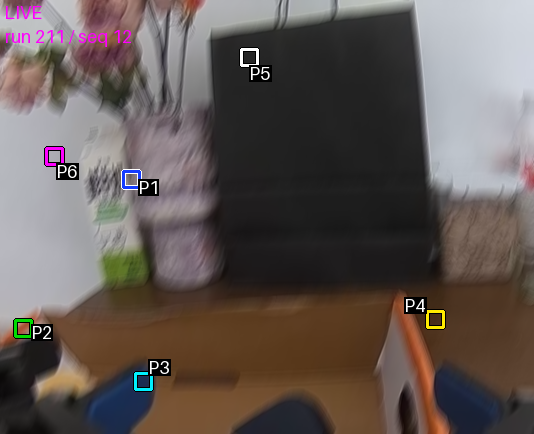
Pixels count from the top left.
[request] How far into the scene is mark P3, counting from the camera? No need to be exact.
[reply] 12cm
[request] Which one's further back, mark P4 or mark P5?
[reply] mark P5
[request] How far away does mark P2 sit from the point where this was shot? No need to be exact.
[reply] 34cm
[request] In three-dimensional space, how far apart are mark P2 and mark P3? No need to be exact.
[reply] 29cm
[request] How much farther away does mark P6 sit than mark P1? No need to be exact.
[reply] 16cm
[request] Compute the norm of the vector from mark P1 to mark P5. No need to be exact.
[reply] 23cm
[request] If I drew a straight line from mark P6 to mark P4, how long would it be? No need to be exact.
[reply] 69cm
